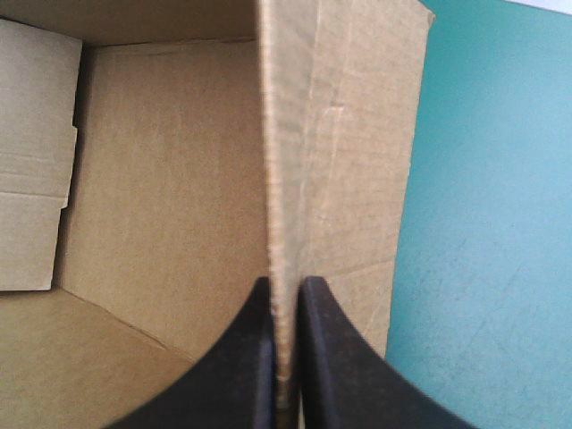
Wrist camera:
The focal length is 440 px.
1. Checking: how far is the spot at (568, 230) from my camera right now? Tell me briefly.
Its depth is about 37.7 centimetres.
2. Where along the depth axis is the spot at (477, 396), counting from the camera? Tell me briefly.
Roughly 33.9 centimetres from the viewpoint.
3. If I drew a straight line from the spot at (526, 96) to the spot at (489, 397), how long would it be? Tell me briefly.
Roughly 28.3 centimetres in a straight line.
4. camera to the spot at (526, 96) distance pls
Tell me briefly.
Somewhere near 43.9 centimetres.
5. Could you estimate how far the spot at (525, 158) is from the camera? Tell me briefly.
Approximately 41.3 centimetres.
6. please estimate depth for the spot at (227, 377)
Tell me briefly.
About 7.3 centimetres from the camera.
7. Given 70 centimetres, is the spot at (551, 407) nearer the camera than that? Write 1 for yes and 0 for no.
1
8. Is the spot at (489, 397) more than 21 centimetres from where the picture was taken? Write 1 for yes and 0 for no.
1
